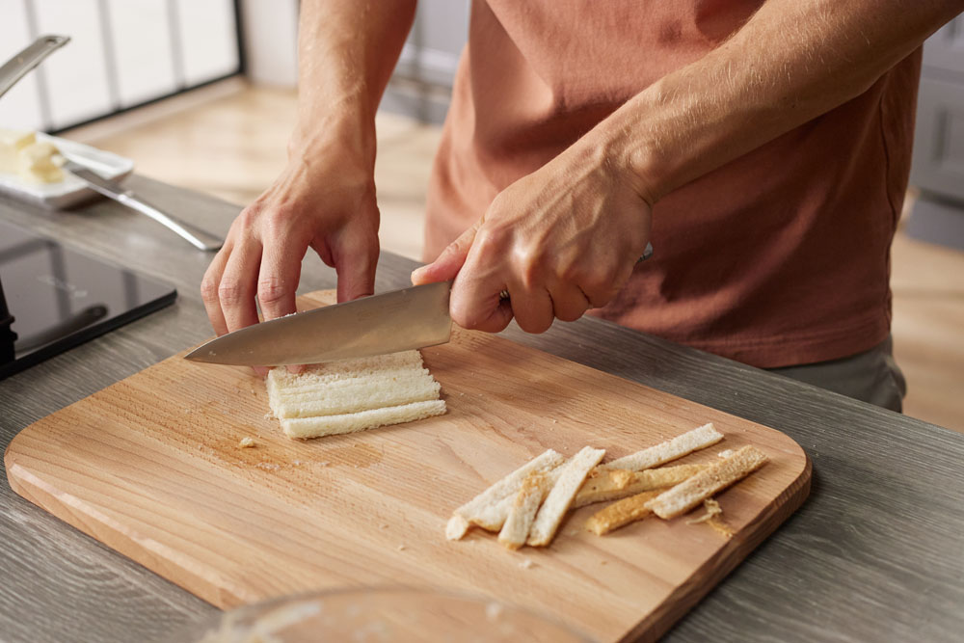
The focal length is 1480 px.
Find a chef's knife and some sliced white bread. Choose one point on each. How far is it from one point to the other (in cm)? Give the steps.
Chef's knife: at (342, 329), depth ~ 91.9 cm
Sliced white bread: at (354, 395), depth ~ 90.3 cm
Gap across the image ~ 4.2 cm
Depth gap = 91.9 - 90.3 = 1.6 cm
Distance = sqrt(gap across the image**2 + depth gap**2) = sqrt(4.2**2 + 1.6**2) = 4.5 cm
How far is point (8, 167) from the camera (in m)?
1.189
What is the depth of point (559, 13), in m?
1.016
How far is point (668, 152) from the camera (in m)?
0.905
